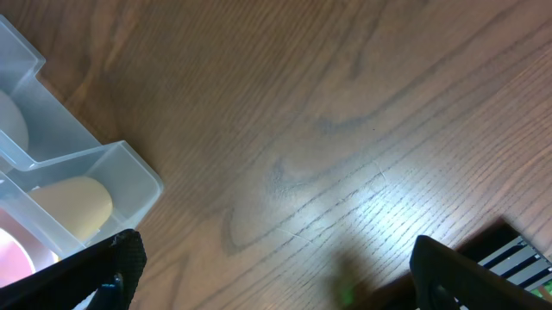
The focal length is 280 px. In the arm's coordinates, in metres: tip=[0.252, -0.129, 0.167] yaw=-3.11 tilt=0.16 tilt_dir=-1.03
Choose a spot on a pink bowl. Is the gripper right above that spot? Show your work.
Pink bowl: pixel (15, 263)
Going straight down, the gripper lands at: (289, 138)
Error right in the image ≈ -0.195 m
Error up in the image ≈ -0.075 m
Image right, in the arm's axes = (cos(yaw), sin(yaw)) = (cos(-3.11), sin(-3.11)) = (-1.000, -0.032)
Image up, in the arm's axes = (-sin(yaw), cos(yaw)) = (0.032, -1.000)
Move = error right · image right + error up · image up = -0.195 · (-1.000, -0.032) + (-0.075) · (0.032, -1.000) = (0.193, 0.081) m
New position = tip + move = (0.252, -0.129) + (0.193, 0.081) = (0.445, -0.048) m
Distance to move = √(0.193² + 0.081²) = 0.209 m
Lined up (within 0.02 m)? 0.209 ≥ 0.02, so no
